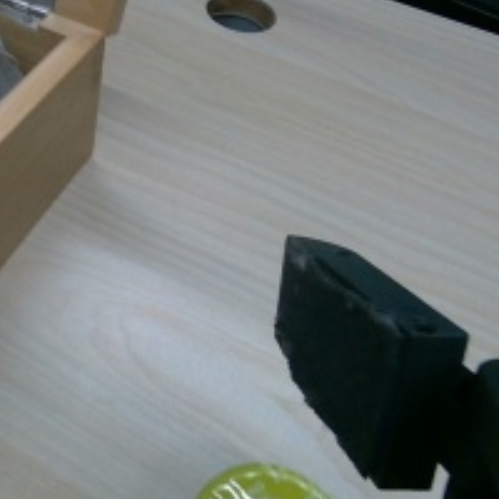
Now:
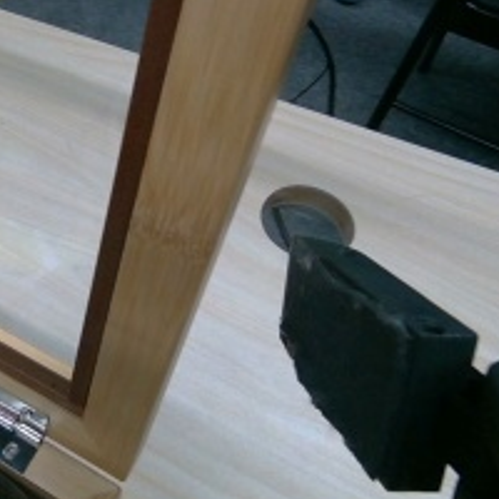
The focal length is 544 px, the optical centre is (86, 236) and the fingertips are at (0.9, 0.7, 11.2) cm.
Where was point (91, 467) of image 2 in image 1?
[84, 26]
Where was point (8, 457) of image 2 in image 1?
[25, 19]
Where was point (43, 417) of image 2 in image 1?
out of view
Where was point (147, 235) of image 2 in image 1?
out of view
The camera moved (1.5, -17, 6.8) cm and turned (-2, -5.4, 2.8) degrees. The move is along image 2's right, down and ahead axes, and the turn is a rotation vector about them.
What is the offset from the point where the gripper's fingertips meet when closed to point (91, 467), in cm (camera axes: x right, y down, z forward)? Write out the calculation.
In image 1: (84, 26)
Lens distortion: small
With the camera's turn undone = (84, 26) rotated by (2, 5.4, -2.8) degrees = (125, 2)
Disparity in y = 2 - 467 = -465 px
Pixels from centre = 2 - 236 = -234 px
Depth = (focal length * move down - pixels from centre * move ahead) / disparity = (544 * (-17) - (-234) * 6.8) / (-465) = (-9248 - (-1591.2)) / (-465) = -7656.8 / (-465) = 16.5 cm
Right of the camera = (x - centre x) * depth / focal length = (91 - 86) * 16.5 / 544 = 0.2 cm
Down from the camera = (y - centre y) * depth / focal length = (467 - 236) * 16.5 / 544 = 7.0 cm
Offset = (right, down, depth) - fingertips = (0.2, 7.0, 16.5) - (0.9, 0.7, 11.2) = (-0.7, 6.3, 5.3) cm
If I closed now, would that point be between the fingertips? no
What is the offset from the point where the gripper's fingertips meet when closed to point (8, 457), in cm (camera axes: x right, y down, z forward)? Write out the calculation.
In image 1: (25, 19)
Lens distortion: small
With the camera's turn undone = (25, 19) rotated by (2, 5.4, -2.8) degrees = (65, 0)
Disparity in y = 0 - 457 = -457 px
Pixels from centre = 0 - 236 = -236 px
Depth = (focal length * move down - pixels from centre * move ahead) / disparity = (544 * (-17) - (-236) * 6.8) / (-457) = (-9248 - (-1604.8)) / (-457) = -7643.2 / (-457) = 16.7 cm
Right of the camera = (x - centre x) * depth / focal length = (8 - 86) * 16.7 / 544 = -2.4 cm
Down from the camera = (y - centre y) * depth / focal length = (457 - 236) * 16.7 / 544 = 6.8 cm
Offset = (right, down, depth) - fingertips = (-2.4, 6.8, 16.7) - (0.9, 0.7, 11.2) = (-3.3, 6.1, 5.5) cm
If I closed now, would that point be between the fingertips? no
